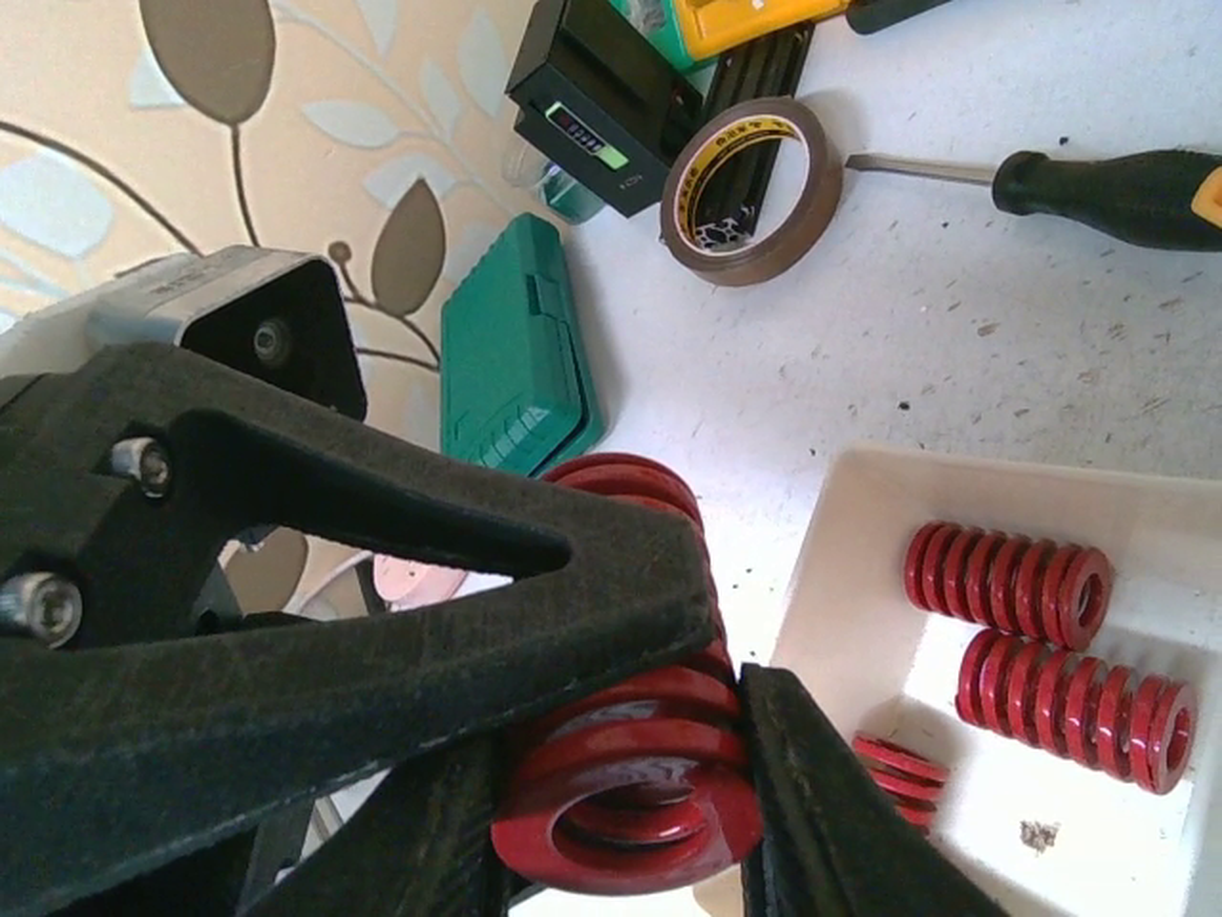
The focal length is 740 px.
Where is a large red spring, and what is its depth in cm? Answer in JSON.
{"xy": [1079, 707], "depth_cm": 19.0}
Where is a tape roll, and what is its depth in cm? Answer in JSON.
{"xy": [753, 123], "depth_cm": 39.8}
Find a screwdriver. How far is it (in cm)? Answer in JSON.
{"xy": [1156, 199], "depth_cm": 23.2}
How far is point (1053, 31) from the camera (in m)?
0.316
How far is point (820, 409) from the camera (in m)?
0.332
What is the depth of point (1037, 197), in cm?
27.3
